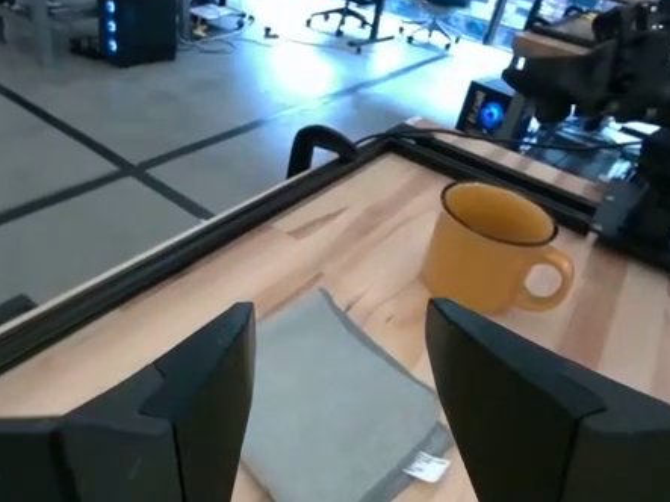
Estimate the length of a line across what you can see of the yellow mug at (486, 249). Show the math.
Real size ~ 13.2 cm
Edges: (433, 236), (573, 271)
Size in the image = sqrt((573 - 433)**2 + (271 - 236)**2) = 144 px
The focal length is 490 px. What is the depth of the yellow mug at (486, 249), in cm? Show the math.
Depth = focal length * real size / size in the image = 490 * 13.2 / 144 = 44.9 cm
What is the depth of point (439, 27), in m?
5.092
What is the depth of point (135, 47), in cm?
346.1
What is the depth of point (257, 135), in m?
2.876
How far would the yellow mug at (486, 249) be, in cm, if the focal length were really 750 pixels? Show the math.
Depth = focal length * real size / size in the image = 750 * 13.2 / 144 = 68.8 cm
